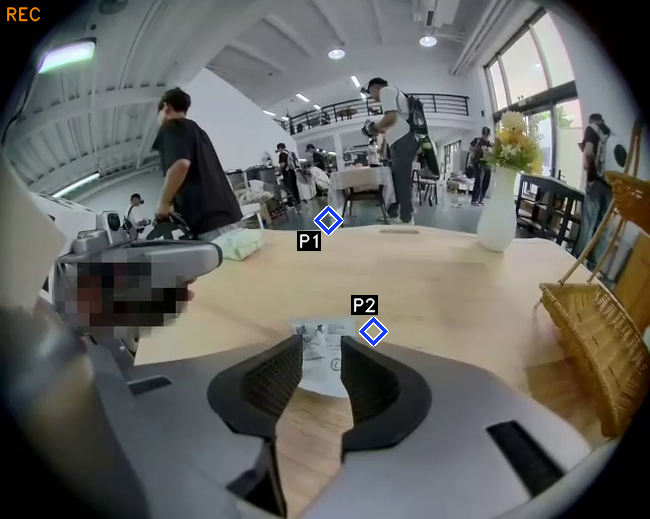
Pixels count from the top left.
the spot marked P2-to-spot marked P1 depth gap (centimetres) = 201.2
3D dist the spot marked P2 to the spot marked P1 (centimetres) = 212.2
